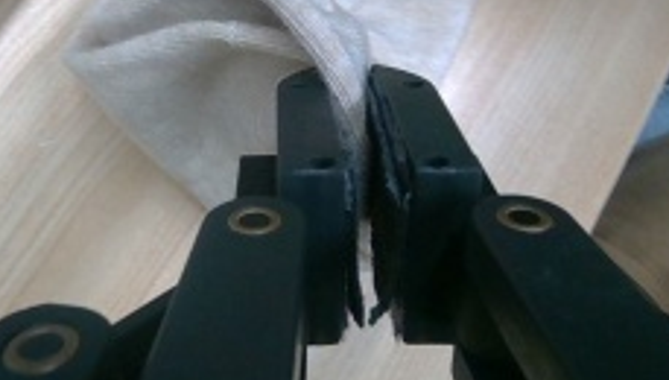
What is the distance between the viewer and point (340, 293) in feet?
0.287

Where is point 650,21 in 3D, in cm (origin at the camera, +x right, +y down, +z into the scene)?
(10.8, -5.8, 21.8)

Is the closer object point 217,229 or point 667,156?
point 217,229

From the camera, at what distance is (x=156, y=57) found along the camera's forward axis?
0.129m

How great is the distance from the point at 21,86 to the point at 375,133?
0.097m

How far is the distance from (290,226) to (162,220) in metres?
0.095

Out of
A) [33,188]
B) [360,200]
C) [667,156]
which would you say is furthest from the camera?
[667,156]

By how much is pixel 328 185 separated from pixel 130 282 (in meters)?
0.094

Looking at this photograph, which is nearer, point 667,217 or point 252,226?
point 252,226

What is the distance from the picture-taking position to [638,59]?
0.711ft

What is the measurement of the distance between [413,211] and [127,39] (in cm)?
8.5

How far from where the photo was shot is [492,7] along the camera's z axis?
0.195 meters

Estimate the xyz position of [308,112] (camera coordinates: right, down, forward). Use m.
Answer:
(-0.004, -0.012, 0.094)

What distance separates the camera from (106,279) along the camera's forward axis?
157 millimetres

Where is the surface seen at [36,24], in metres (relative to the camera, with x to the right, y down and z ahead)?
(-0.072, -0.040, 0.147)

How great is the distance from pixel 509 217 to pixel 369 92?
0.111ft

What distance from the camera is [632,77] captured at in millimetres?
216

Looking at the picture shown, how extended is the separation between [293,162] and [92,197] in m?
0.090

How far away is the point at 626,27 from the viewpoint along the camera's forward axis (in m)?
0.215

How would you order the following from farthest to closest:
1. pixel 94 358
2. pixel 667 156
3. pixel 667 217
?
pixel 667 156
pixel 667 217
pixel 94 358

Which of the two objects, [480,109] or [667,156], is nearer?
[480,109]

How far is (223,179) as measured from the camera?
15.2 centimetres

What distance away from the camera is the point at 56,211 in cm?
15.1
